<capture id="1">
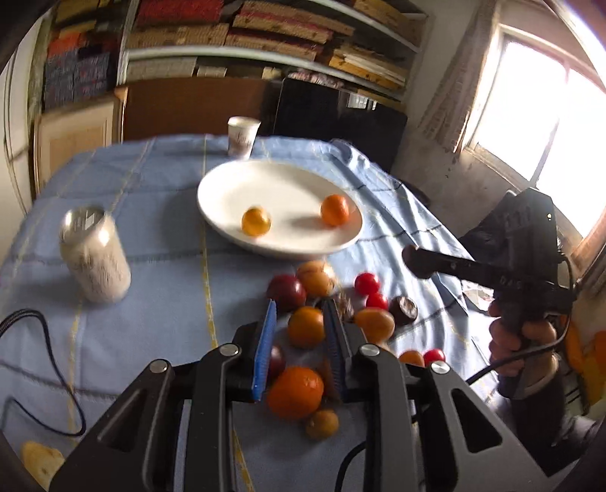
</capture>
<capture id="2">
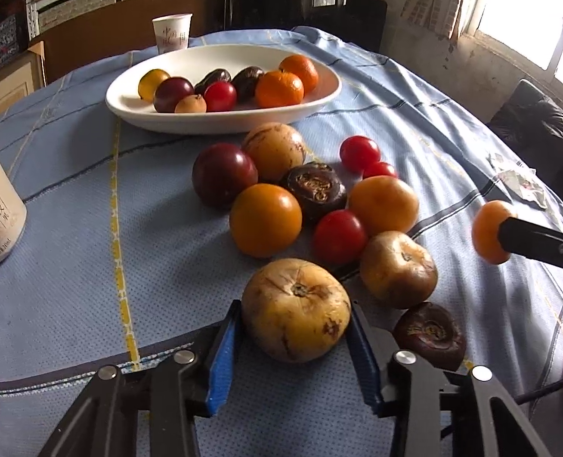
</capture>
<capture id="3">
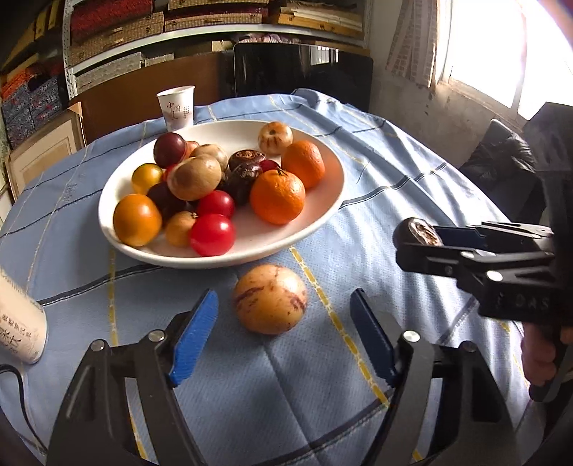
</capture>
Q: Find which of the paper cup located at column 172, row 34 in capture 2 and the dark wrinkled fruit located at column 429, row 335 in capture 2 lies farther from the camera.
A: The paper cup.
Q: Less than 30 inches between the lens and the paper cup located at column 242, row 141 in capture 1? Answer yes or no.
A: yes
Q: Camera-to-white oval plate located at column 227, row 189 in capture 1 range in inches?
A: It's roughly 14.1 inches from the lens.
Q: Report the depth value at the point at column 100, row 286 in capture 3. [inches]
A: I'd say 5.4 inches.
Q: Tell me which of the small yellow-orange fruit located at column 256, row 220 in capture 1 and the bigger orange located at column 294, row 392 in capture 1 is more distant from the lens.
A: The small yellow-orange fruit lies farther out.
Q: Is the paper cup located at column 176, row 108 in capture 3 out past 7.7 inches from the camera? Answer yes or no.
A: yes
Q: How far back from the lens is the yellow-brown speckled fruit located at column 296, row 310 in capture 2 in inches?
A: Maybe 3.7 inches.
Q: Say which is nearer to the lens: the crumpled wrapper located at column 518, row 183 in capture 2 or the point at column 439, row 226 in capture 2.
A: It's the point at column 439, row 226 in capture 2.
